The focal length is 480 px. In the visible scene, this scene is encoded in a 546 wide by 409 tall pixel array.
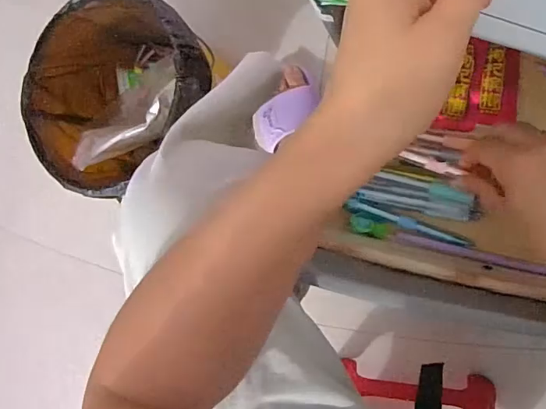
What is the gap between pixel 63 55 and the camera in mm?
610

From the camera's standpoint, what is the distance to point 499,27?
0.879ft

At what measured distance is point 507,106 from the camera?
38.5cm

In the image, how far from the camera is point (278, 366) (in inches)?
12.94

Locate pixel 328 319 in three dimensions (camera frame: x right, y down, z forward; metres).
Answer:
(0.107, 0.241, 0.975)

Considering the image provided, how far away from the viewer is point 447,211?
40.4 centimetres

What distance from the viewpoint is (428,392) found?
1.715 feet

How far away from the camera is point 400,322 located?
75.7 cm

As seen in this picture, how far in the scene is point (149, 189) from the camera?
0.320m

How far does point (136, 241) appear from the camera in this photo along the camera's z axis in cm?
31.7

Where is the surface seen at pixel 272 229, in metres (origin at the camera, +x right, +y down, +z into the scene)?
(0.000, 0.011, 0.222)
